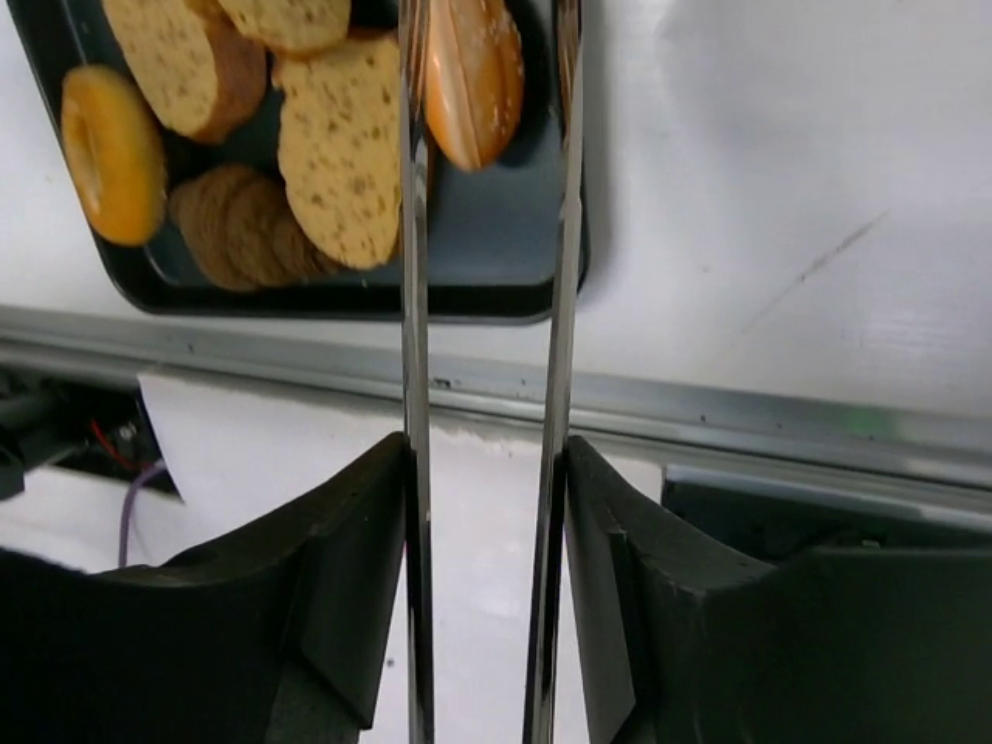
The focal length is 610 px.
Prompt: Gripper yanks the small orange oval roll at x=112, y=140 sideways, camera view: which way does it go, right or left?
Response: Right.

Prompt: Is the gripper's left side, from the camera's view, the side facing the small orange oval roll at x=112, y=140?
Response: Yes.

